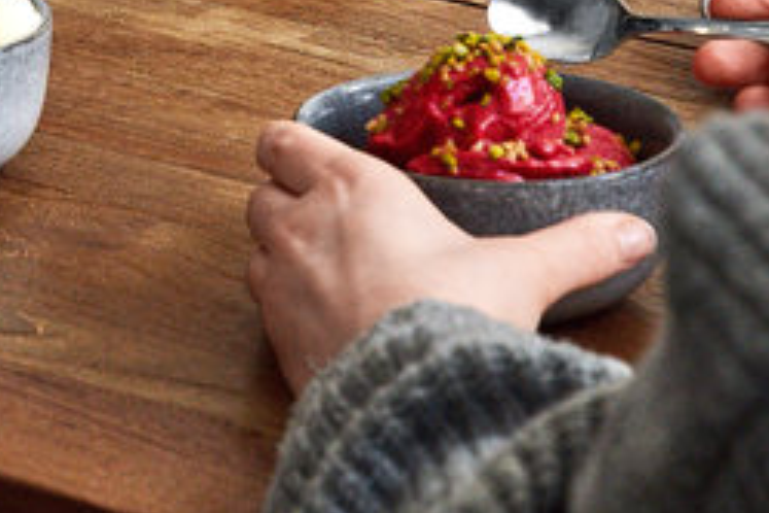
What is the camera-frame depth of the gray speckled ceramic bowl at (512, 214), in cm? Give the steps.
Edges: (349, 80), (618, 304)
True size across the line of sight ~ 10.2 cm
Size in the image = sqrt((618 - 349)**2 + (304 - 80)**2) = 350 px
Focal length ~ 3720 px
Distance = focal length * true size / size in the image = 3720 * 10.2 / 350 = 108.4 cm
